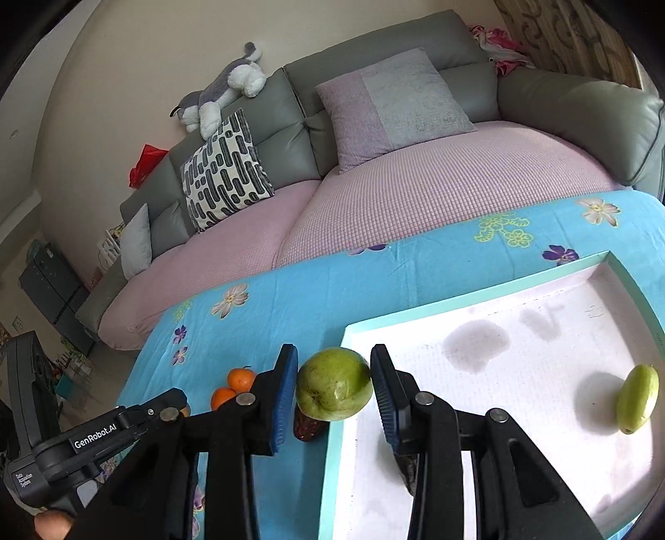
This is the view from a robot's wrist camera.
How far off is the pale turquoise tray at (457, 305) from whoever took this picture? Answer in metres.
0.203 metres
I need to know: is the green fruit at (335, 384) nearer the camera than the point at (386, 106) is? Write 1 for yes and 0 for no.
1
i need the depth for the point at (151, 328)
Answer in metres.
0.749 metres
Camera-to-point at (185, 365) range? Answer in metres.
0.355 metres
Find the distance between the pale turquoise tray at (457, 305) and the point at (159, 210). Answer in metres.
1.555 metres
